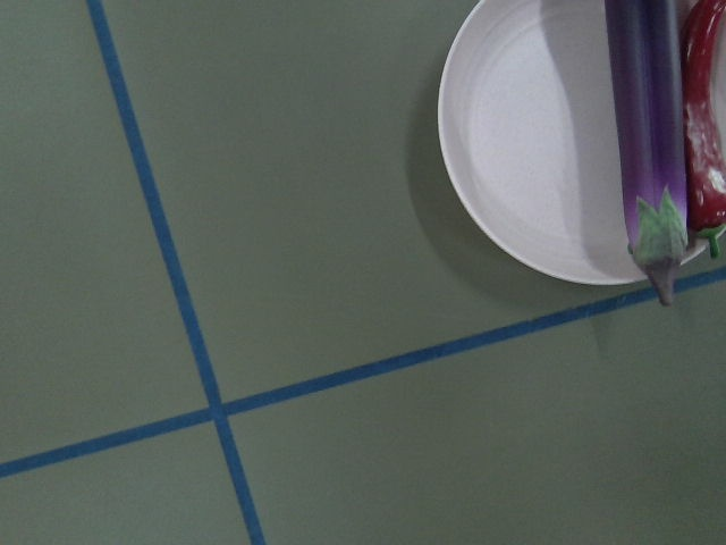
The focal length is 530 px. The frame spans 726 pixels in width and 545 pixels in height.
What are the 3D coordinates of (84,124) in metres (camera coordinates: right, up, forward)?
(-0.188, 0.102, 0.355)

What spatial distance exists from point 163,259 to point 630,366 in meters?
0.34

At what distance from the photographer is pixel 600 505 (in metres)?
0.38

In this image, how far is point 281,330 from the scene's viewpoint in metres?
0.36

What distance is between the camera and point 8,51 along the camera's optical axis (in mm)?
351

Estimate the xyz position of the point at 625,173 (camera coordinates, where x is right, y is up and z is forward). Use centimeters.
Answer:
(17.8, 6.9, 35.7)

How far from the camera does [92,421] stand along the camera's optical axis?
1.180ft

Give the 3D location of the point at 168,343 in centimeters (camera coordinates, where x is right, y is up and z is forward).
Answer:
(-13.3, -4.7, 36.0)

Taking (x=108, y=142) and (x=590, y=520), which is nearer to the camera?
(x=108, y=142)

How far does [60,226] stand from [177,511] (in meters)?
0.21

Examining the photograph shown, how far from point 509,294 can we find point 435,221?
0.07 m

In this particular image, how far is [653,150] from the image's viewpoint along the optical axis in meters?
0.34

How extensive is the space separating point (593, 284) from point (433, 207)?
0.422 feet

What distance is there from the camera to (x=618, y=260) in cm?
36.6

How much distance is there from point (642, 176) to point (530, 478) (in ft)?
0.73

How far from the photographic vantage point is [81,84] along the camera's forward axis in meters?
0.35

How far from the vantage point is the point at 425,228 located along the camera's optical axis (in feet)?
1.22

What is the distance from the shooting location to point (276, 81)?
35.8 cm

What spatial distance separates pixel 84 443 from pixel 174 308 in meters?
0.12
